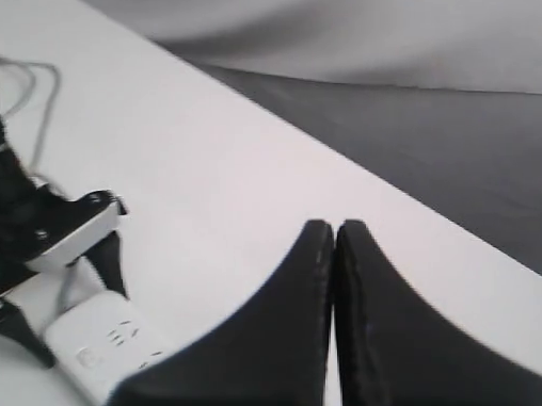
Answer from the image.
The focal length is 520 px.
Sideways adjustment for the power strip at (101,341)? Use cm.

left by 18.9

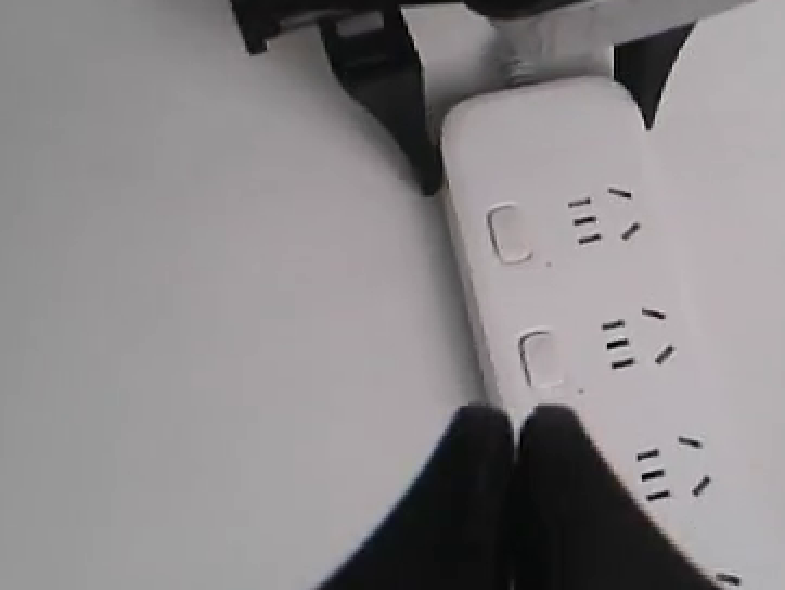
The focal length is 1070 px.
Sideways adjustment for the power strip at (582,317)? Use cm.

right by 2.7

